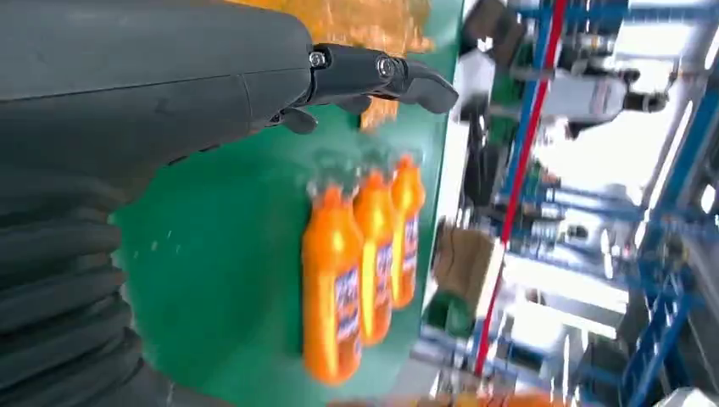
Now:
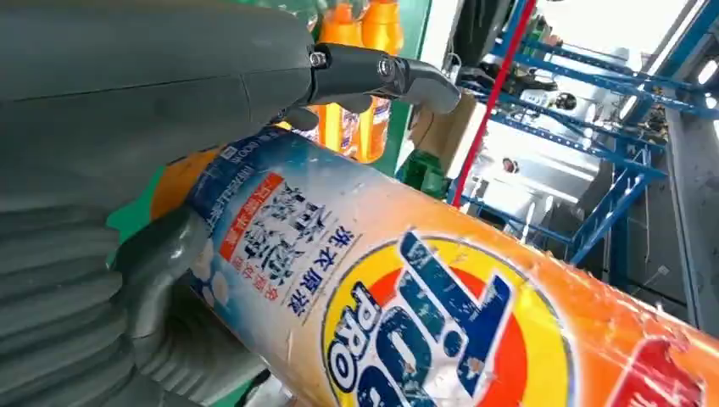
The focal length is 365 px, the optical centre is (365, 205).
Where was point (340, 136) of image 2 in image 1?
[375, 284]
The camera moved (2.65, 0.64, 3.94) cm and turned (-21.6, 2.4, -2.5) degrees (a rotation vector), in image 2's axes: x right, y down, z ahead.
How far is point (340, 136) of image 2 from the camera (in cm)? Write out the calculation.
Match in image 1: (375, 284)
Lens distortion: small
With the camera's turn undone = (375, 284) rotated by (21.6, -2.4, 2.5) degrees = (359, 145)
Parallax in x = 359 − 340 = 19 px
Pixels from centre = 359 − 365 = -6 px
Depth = (focal length × move right − pixels from centre × move ahead) / parallax = (365 × 2.65 − (-6) × 3.94) / 19 = (967.25 − (-23.64)) / 19 = 990.89 / 19 = 52.2 cm
